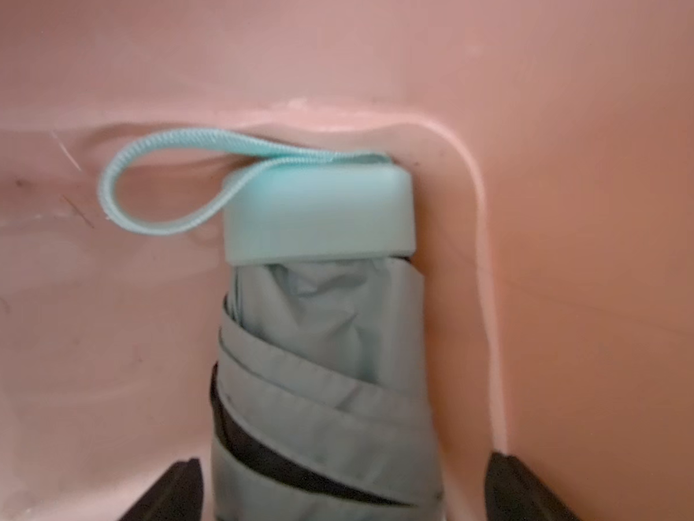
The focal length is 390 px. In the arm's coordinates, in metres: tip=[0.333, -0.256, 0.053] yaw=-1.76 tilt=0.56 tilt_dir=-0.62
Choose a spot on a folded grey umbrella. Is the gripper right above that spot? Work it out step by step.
Folded grey umbrella: pixel (326, 379)
Where the gripper would land: (344, 473)
Gap right in the picture ≈ -0.005 m
Gap up in the picture ≈ 0.022 m
Picture right, in the arm's axes = (cos(yaw), sin(yaw)) = (cos(-1.76), sin(-1.76)) = (-0.188, -0.982)
Picture up, in the arm's axes = (-sin(yaw), cos(yaw)) = (0.982, -0.188)
Move = gap right × picture right + gap up × picture up = -0.005 × (-0.188, -0.982) + 0.022 × (0.982, -0.188) = (0.023, 0.001) m
Target = tip + move = (0.333, -0.256) + (0.023, 0.001) = (0.356, -0.255) m
Distance to move = √(0.023² + 0.001²) = 0.023 m
Lined up (within 0.02 m)? 0.023 ≥ 0.02, so no
